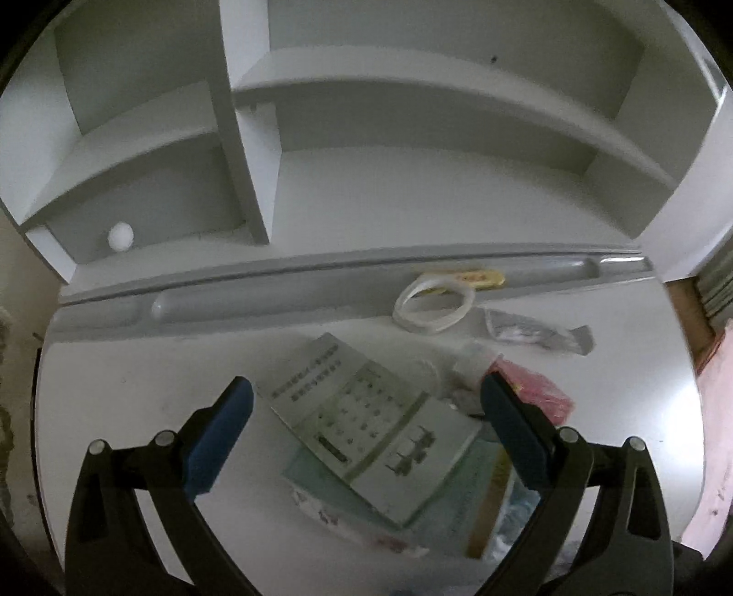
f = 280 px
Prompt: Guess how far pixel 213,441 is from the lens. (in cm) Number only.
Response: 7.1

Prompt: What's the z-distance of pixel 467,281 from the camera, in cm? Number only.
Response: 20.3

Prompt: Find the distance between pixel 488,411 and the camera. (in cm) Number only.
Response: 9.7

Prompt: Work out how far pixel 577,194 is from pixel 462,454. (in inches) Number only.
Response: 15.5

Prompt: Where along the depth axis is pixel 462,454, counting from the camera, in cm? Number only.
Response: 10.0

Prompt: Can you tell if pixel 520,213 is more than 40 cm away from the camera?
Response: Nope

